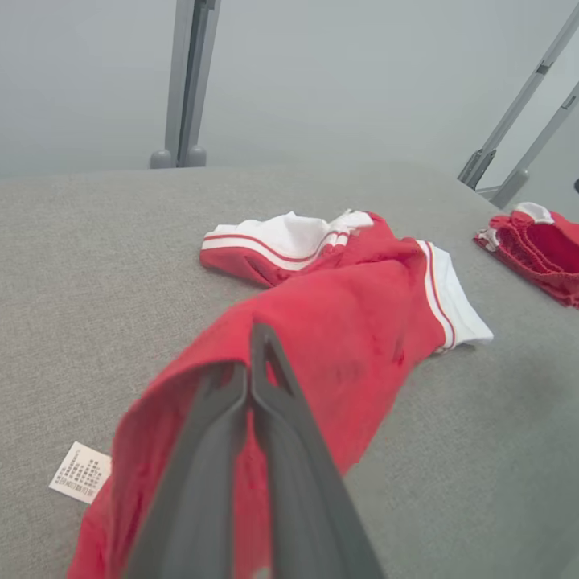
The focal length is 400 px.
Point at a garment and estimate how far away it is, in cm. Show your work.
Pixel: (544, 246)
Edges: (530, 282), (572, 222)
Span in the image = √((572 - 530)² + (282 - 222)²) = 73 px
Physical span ≈ 8.5 cm
Depth = focal length × physical span / span in the image = 400 × 8.5 / 73 = 46.6 cm
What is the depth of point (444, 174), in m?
0.666
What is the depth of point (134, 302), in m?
0.295
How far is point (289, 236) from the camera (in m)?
0.341
